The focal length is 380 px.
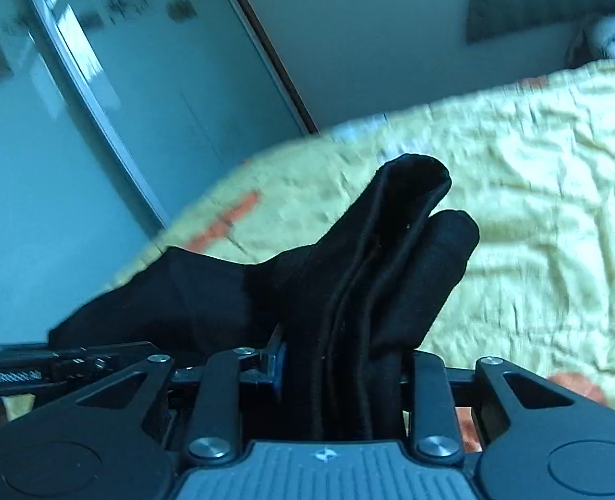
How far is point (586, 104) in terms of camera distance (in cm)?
33.8

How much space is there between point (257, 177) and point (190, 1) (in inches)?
39.20

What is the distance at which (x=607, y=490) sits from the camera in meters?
0.04

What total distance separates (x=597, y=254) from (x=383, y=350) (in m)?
0.18

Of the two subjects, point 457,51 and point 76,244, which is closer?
point 76,244

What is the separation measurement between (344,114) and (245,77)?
1.415 feet

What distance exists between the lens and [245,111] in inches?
53.65

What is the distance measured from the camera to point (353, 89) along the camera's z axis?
1.42 meters

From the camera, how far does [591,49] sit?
0.70m

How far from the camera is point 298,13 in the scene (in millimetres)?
1312

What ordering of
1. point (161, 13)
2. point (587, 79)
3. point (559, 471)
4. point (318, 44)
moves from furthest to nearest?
1. point (318, 44)
2. point (161, 13)
3. point (587, 79)
4. point (559, 471)

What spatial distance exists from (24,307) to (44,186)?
1.010ft

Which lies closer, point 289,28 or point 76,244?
point 76,244

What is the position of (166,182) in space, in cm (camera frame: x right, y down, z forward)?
(-41.6, -19.8, 108.9)

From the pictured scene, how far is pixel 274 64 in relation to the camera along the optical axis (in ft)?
4.83

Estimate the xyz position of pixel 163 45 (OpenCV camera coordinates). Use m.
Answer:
(-0.478, -0.664, 1.090)

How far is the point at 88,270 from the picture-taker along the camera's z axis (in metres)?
0.91

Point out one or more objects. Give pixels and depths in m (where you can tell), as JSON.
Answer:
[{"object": "glossy wardrobe door", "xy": [43, 75], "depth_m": 0.805}, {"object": "bedspread", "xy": [563, 216], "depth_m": 0.229}, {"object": "pants", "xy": [372, 268]}]
